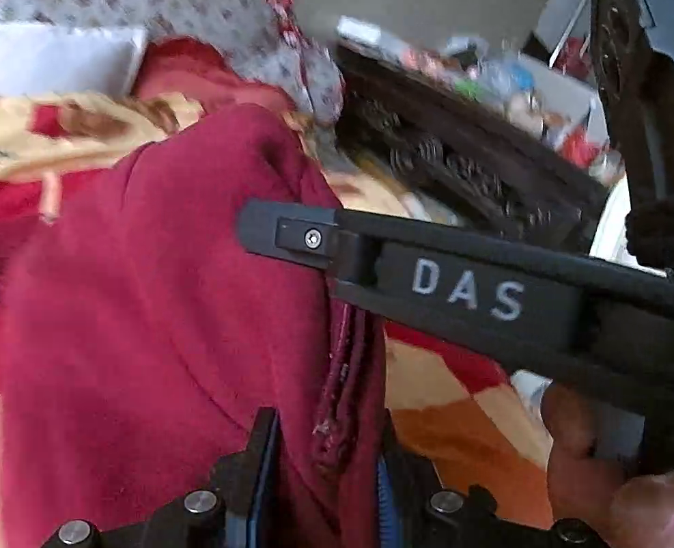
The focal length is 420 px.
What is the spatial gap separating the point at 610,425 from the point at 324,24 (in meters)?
1.482

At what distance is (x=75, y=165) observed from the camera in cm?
36.7

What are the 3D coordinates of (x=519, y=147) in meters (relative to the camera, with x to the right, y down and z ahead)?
(0.413, -0.293, 0.864)

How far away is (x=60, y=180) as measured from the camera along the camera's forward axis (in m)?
0.343

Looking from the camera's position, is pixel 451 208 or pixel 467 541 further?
pixel 451 208

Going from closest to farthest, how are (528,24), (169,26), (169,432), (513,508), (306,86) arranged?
(169,432) < (513,508) < (169,26) < (306,86) < (528,24)

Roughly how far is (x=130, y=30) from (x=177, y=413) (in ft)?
2.736

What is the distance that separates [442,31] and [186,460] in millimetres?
1844

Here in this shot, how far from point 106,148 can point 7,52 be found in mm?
410

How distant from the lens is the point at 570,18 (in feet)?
5.877

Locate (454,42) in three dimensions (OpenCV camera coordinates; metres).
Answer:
(0.488, -0.966, 1.507)

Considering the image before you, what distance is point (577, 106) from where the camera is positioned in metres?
1.492

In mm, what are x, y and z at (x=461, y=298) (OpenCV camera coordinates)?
(18, 3, 60)

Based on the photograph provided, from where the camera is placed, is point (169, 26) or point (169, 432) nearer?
point (169, 432)

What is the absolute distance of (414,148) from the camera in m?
1.111

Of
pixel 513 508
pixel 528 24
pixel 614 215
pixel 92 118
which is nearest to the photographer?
pixel 513 508

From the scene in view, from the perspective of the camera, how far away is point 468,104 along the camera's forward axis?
3.130ft

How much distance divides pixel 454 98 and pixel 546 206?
36.9cm

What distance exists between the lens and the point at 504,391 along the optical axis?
434 millimetres

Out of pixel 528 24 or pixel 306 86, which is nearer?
pixel 306 86

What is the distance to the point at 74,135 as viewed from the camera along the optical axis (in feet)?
1.279

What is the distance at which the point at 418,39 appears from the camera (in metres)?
1.482

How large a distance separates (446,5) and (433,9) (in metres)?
0.074
